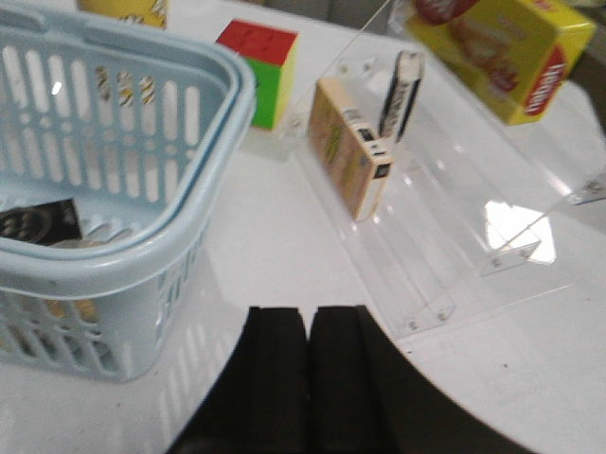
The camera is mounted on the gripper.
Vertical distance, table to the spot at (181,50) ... 18 cm.
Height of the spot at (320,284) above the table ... 0 cm.
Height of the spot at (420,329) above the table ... 0 cm.
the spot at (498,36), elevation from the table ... 21 cm.
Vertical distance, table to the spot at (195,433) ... 29 cm.
